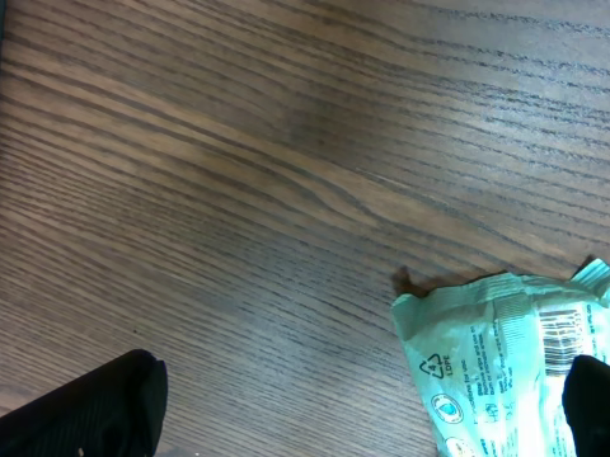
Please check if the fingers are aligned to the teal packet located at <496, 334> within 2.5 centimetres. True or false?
false
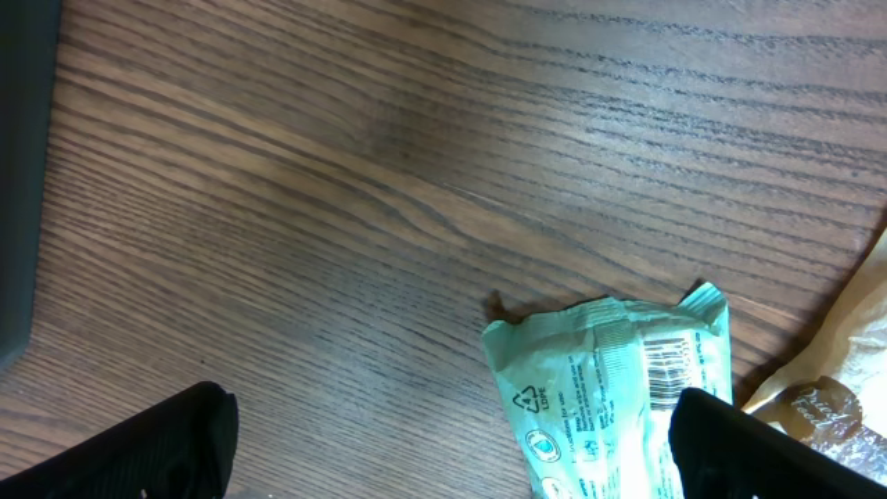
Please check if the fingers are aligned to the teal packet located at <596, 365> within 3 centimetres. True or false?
false
